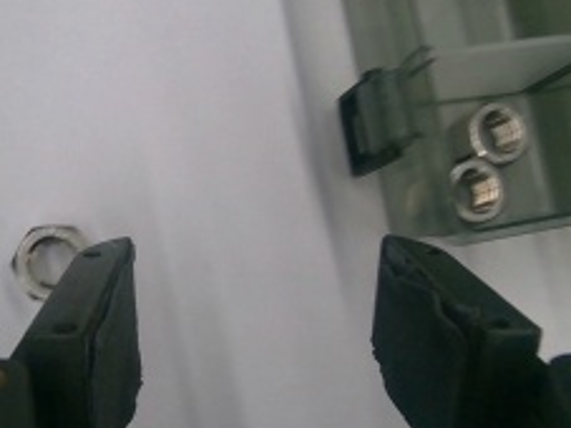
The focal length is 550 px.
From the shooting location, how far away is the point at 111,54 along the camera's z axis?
171mm

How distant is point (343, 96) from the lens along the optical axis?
181 mm

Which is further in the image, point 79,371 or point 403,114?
point 403,114

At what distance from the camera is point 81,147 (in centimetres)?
16.3

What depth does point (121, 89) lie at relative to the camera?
0.170 metres

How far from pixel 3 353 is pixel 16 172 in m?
0.054

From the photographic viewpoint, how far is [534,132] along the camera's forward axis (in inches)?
8.23

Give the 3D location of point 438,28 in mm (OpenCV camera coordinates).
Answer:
(53, -65, 206)

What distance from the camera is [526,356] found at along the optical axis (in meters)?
0.074

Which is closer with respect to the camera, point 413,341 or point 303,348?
point 413,341

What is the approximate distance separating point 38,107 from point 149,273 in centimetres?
6.2

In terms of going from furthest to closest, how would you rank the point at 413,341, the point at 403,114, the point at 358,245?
the point at 358,245
the point at 403,114
the point at 413,341

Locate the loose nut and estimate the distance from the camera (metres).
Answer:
(44, 255), 0.154 metres

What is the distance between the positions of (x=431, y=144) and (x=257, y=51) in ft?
0.223

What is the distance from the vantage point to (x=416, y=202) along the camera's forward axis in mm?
168

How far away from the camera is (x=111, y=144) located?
0.546 ft

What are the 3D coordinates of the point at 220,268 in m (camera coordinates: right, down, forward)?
(-0.021, 0.017, 0.170)

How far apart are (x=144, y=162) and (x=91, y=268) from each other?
85 mm
